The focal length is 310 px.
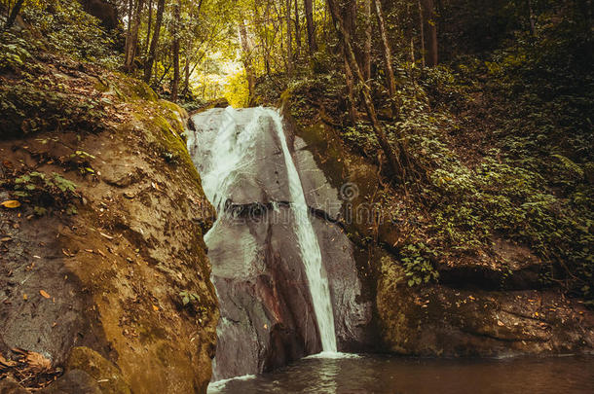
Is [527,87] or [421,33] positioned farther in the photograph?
[421,33]

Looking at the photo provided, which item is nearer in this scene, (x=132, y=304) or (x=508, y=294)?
(x=132, y=304)

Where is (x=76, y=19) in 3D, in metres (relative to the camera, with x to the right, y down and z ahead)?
(-7.27, -5.84, 10.11)

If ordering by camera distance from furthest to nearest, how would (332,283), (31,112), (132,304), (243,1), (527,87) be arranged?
(243,1), (527,87), (332,283), (31,112), (132,304)

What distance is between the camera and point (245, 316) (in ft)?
17.7

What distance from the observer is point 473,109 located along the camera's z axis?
419 inches

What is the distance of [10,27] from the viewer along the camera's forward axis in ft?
20.9

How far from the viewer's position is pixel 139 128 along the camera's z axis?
5859 millimetres

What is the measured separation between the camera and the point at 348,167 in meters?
8.23

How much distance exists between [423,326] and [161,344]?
15.2ft

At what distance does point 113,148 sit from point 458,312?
6.80m

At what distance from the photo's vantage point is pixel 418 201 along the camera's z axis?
7.38 metres

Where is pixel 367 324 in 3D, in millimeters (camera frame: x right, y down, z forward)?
(1435, 2593, 6234)

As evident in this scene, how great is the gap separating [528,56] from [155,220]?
13047 mm

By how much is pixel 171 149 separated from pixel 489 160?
800 cm

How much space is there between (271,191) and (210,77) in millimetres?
20283

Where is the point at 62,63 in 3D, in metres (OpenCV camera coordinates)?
(-5.12, -2.92, 6.71)

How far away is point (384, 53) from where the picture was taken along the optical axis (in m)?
8.31

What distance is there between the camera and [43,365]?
2.51m

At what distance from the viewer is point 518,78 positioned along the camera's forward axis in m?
10.7

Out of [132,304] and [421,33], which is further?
[421,33]

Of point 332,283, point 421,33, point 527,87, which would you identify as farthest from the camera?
point 421,33

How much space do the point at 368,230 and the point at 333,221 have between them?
877 millimetres
